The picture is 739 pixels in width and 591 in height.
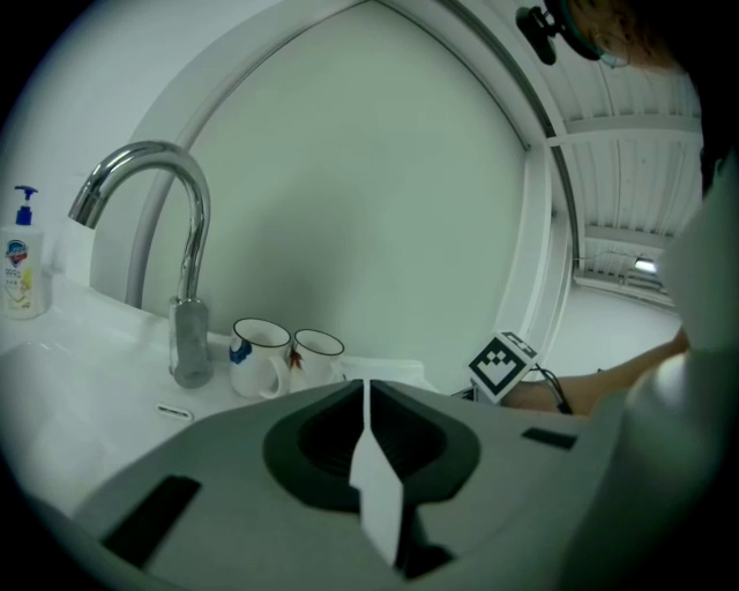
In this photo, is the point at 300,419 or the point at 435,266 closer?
the point at 300,419

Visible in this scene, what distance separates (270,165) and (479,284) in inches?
36.83

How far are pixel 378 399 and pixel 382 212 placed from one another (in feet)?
1.594

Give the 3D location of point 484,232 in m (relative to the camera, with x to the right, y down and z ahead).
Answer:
(0.552, -0.300, 0.722)

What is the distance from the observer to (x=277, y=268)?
382 millimetres

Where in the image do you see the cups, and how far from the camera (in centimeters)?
(260,353), 17.6 centimeters

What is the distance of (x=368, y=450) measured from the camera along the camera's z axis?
218mm

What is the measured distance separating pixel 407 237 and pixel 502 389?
0.476 metres

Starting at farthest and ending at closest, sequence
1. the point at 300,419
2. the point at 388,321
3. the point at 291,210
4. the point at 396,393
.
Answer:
the point at 388,321 → the point at 291,210 → the point at 396,393 → the point at 300,419

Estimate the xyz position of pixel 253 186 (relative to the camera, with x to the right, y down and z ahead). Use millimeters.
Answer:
(-265, -248, 315)

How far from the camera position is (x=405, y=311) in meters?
0.585

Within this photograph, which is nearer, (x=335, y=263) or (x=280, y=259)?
(x=280, y=259)

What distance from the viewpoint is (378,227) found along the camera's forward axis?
1.569ft

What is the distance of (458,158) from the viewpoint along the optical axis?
1.868 feet

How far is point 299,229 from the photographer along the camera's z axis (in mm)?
386

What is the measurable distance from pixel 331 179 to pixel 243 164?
0.220 metres

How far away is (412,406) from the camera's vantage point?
0.071m

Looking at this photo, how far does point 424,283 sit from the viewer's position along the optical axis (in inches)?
23.64
